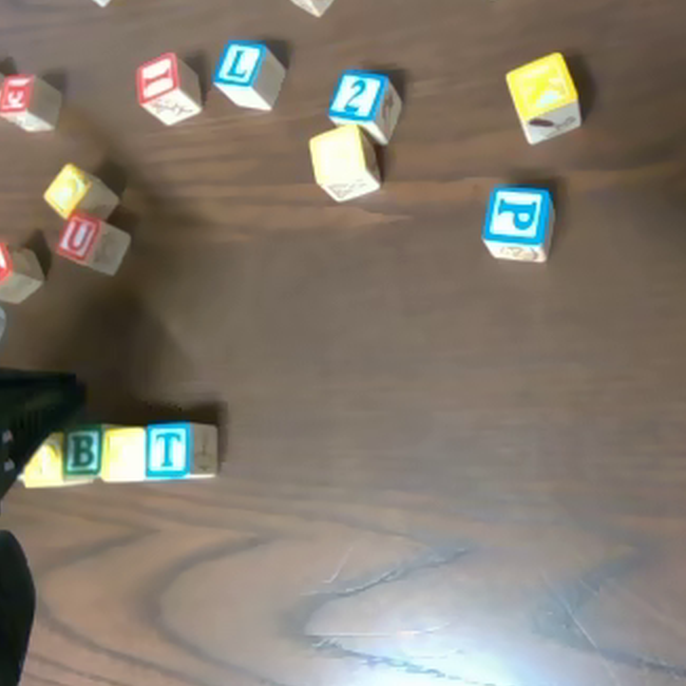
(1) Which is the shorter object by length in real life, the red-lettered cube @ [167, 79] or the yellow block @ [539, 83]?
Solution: The yellow block
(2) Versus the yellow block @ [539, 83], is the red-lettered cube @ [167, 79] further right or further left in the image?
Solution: Left
